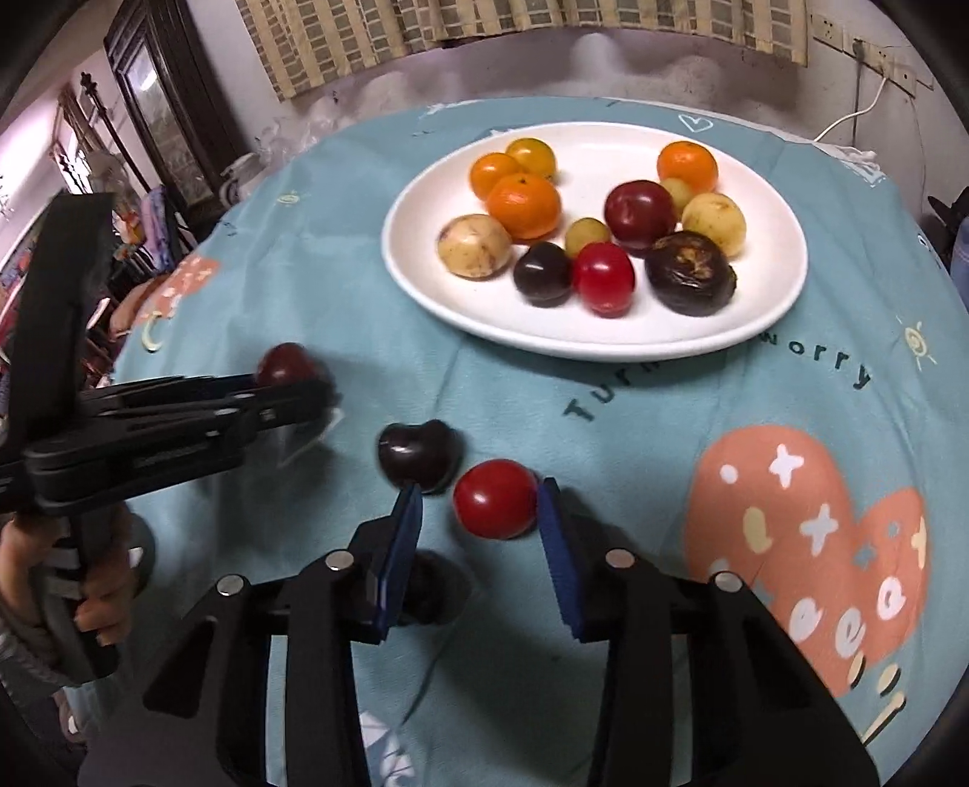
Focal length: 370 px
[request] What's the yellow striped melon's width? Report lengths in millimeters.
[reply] 40 mm
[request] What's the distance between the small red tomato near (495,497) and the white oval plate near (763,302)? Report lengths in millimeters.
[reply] 145 mm
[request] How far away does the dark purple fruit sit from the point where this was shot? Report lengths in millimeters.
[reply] 134 mm
